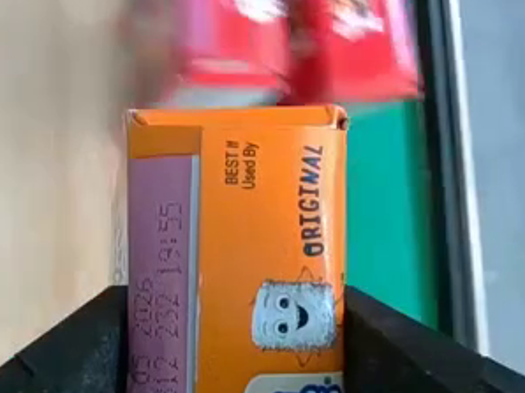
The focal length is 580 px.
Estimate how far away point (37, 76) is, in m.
0.304
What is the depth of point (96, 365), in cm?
7.6
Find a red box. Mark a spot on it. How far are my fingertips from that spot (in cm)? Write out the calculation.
Where the fingertips would meet: pixel (245, 322), depth ≈ 10.9 cm
Red box: pixel (354, 39), depth ≈ 21.5 cm
Ahead = object depth − fingertip depth = 21.5 − 10.9 = 10.6 cm
Right of the fingertips ≈ 5.1 cm
Down from the fingertips ≈ -8.8 cm
Distance = √(ahead² + right² + down²) = √(10.6² + 5.1² + (-8.8)²) = 14.7 cm
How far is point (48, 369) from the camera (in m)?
0.071
